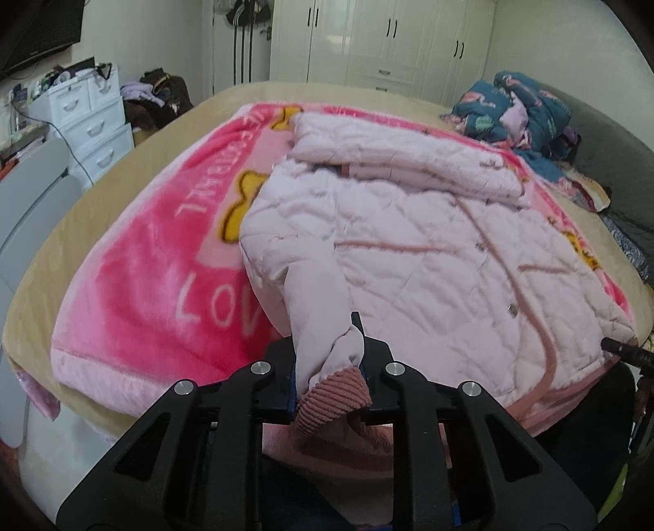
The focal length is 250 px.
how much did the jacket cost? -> can't tell from the photo
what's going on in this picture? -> a black gripper is holding the cuff of a pale pink quilted jacket laid out on a bed with a bright pink blanket, with white cabinets and drawers in the background.
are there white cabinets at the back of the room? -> yes, along the back wall
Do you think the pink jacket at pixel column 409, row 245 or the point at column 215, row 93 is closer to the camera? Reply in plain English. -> Between the pink jacket at pixel column 409, row 245 and the point at column 215, row 93, the one more in the foreground is the pink jacket at pixel column 409, row 245.
